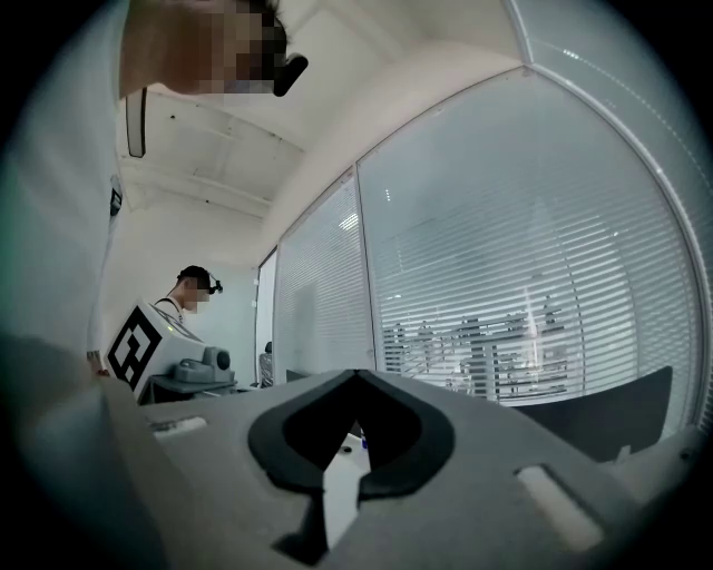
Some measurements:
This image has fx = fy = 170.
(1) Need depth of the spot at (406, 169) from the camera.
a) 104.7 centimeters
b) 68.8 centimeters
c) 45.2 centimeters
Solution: b
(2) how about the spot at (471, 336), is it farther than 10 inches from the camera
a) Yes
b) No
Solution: a
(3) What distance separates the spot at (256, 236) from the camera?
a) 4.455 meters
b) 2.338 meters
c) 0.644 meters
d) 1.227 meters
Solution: b
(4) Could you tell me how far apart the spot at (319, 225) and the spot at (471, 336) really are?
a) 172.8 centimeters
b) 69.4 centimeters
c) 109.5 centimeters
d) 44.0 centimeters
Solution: c
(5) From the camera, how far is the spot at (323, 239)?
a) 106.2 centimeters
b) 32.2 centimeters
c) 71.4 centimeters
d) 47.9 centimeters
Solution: a
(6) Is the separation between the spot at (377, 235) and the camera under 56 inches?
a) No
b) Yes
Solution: b
